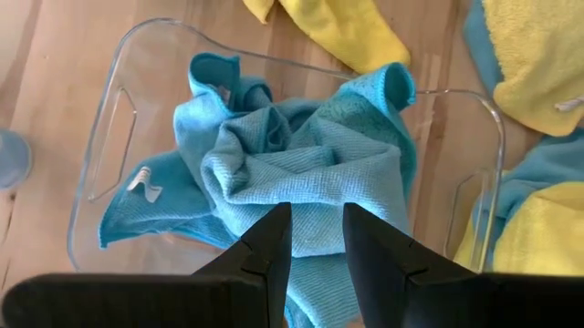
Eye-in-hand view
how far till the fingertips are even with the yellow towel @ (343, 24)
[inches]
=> The yellow towel @ (343, 24) is 8.5in ahead.
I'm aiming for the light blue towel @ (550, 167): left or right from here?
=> For the light blue towel @ (550, 167), it's right.
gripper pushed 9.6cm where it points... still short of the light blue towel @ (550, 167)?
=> Yes.
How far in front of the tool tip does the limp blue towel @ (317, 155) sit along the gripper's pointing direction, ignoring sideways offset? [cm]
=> That'd be 8.6cm.
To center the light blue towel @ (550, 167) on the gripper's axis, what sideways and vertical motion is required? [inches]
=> Shift 8.8in right and 1.4in down.
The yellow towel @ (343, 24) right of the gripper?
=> Yes.
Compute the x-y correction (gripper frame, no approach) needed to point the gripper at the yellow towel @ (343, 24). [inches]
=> The gripper should go 1.4in right and 3.5in up.
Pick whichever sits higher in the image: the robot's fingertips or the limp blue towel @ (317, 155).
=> In the image, the limp blue towel @ (317, 155) appears higher than the robot's fingertips.
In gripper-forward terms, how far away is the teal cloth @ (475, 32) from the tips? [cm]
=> Around 22.4cm forward.
